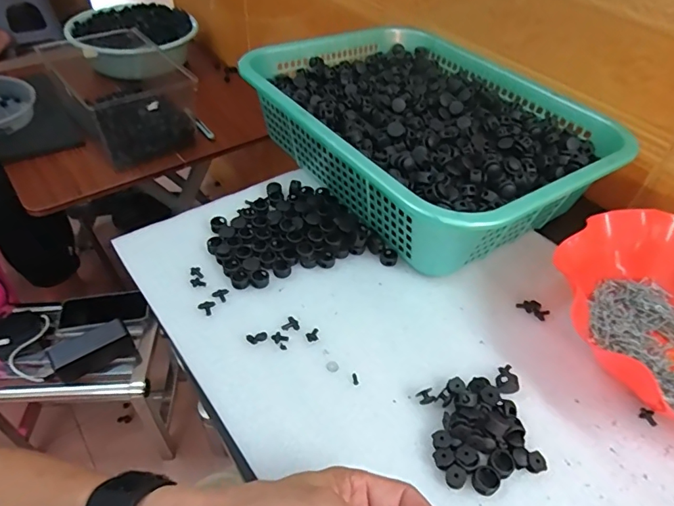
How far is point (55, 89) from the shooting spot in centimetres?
104.2

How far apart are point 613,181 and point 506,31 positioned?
22.6 cm

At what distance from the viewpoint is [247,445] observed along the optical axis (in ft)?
1.120

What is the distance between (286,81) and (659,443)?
529mm

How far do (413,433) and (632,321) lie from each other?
0.765ft

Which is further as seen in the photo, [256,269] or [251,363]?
[256,269]

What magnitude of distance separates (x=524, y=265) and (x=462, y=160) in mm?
127

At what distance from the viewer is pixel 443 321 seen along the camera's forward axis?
421 mm

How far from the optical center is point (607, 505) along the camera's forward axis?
316mm

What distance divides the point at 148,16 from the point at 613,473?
4.354ft

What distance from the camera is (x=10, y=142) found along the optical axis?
958 mm

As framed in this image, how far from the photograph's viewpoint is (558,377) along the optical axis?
15.34 inches

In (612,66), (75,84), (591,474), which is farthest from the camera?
(75,84)

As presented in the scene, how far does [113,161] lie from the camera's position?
0.906 m

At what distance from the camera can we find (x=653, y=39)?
0.468 meters

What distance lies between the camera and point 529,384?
37.8 centimetres

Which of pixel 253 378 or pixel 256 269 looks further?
pixel 256 269

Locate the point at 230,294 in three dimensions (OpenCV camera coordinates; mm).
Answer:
(-98, 38, 429)

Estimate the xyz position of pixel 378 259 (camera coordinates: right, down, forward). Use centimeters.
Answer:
(4.1, 0.6, 46.6)

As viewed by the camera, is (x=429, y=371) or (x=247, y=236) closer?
(x=429, y=371)

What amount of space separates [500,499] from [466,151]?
0.306 meters

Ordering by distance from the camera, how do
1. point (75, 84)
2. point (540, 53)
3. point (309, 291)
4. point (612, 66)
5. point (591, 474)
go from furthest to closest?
point (75, 84) → point (540, 53) → point (612, 66) → point (309, 291) → point (591, 474)

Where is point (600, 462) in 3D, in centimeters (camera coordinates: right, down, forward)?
(19.1, 15.2, 33.8)
